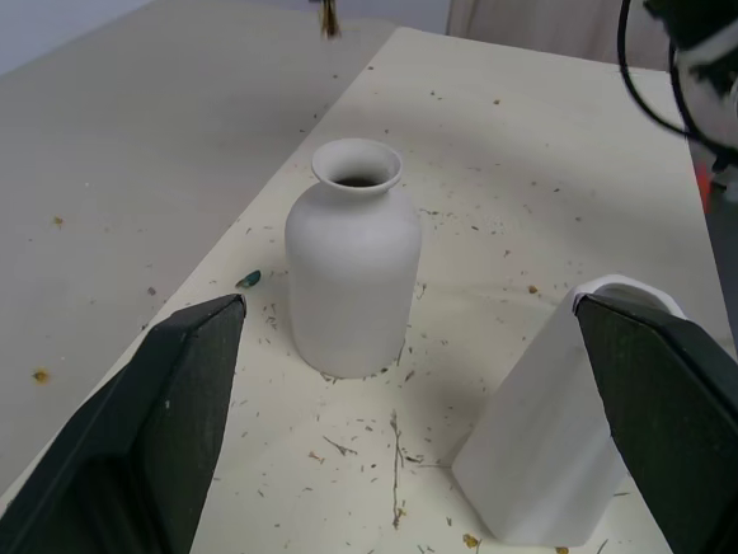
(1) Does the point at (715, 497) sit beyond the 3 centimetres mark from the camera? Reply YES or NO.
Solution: YES.
